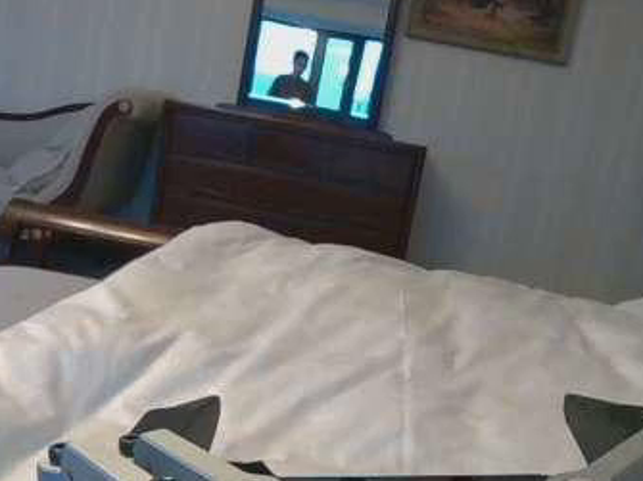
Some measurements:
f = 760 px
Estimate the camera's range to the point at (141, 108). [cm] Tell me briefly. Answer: The distance from the camera to the point at (141, 108) is 318 cm.
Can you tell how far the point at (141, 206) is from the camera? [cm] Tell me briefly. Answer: The estimated depth of the point at (141, 206) from the camera is 378 cm.
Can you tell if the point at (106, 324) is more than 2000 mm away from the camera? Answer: no
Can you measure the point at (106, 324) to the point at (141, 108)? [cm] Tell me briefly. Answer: The distance separating the point at (106, 324) and the point at (141, 108) is roughly 241 cm.
